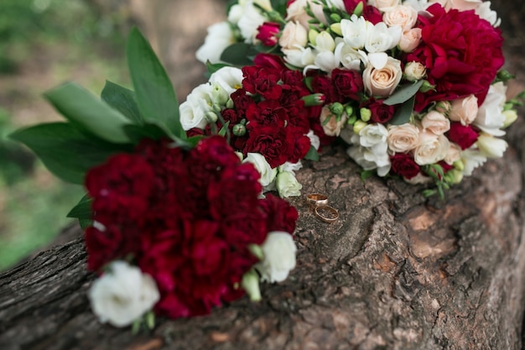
Can I get the width of the large green leaf at (66, 149), in mm? Answer: 42
Before I pick it up, is the red peony at (457, 54) wider than 200 mm? Answer: No
Depth comparison between the red peony at (457, 54) and the white flower at (122, 295): which is farther? Answer: red peony
